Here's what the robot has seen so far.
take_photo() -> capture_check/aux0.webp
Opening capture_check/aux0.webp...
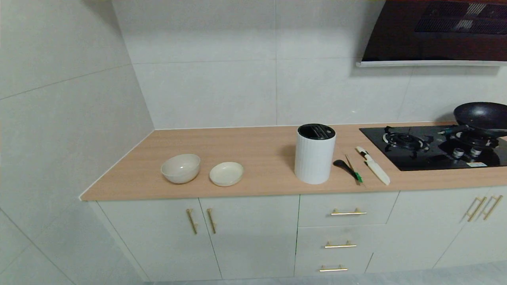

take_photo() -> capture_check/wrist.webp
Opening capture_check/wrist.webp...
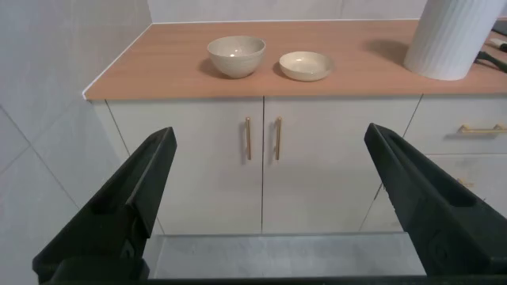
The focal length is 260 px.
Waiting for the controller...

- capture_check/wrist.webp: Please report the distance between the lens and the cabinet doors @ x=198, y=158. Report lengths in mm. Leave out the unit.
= 737
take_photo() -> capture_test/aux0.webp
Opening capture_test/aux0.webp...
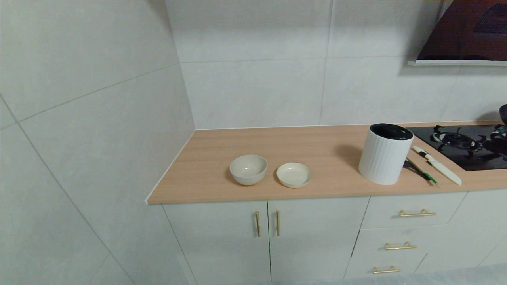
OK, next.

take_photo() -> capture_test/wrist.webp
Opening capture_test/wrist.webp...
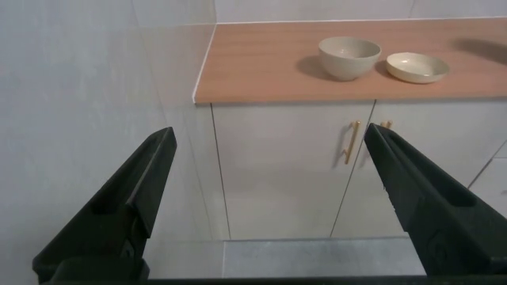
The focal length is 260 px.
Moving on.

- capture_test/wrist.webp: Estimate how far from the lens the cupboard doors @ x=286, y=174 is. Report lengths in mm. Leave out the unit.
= 752
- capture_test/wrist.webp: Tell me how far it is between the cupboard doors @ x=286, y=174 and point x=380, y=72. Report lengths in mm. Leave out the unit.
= 376
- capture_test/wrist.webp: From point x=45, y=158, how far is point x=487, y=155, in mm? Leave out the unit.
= 979
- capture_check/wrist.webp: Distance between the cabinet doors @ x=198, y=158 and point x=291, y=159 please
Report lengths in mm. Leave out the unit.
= 269
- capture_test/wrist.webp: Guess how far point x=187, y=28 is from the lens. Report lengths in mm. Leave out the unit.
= 487
